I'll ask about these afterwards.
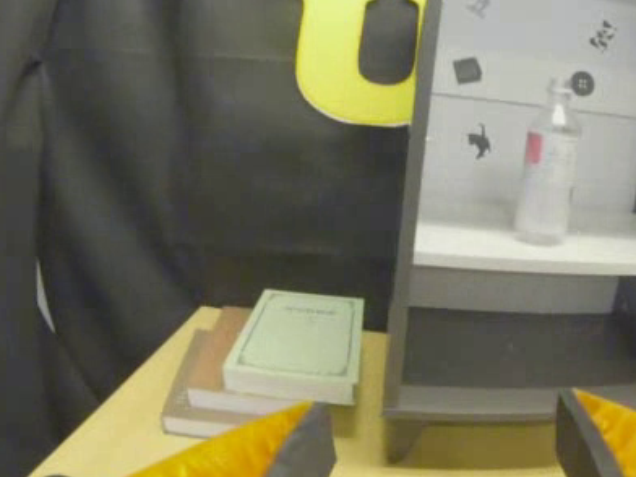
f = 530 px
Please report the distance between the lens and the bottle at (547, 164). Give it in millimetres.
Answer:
515 mm
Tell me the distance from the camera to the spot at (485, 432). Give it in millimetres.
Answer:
697 mm
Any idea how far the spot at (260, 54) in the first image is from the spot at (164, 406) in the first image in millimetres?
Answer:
707 mm
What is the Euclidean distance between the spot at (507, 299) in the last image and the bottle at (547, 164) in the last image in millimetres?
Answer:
344 mm
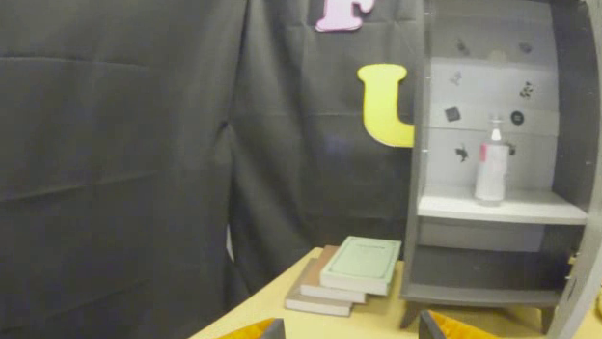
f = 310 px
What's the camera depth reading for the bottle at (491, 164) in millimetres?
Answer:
525 mm
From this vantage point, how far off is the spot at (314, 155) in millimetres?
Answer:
1129 mm
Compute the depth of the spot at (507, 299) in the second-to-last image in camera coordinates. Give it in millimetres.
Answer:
787 mm
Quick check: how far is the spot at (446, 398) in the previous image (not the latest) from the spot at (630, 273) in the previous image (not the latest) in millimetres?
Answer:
269 mm
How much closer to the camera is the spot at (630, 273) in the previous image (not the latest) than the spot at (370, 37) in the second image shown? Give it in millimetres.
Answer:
553 mm
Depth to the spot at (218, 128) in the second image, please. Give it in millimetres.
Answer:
1167 mm
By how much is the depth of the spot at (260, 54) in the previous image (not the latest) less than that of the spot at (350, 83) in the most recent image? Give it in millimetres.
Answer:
143 mm
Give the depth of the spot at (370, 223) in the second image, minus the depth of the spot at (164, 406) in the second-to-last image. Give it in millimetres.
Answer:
371 mm
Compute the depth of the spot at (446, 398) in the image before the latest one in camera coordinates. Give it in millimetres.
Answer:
581 mm
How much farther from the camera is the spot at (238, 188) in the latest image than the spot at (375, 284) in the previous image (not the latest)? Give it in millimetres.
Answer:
212 mm
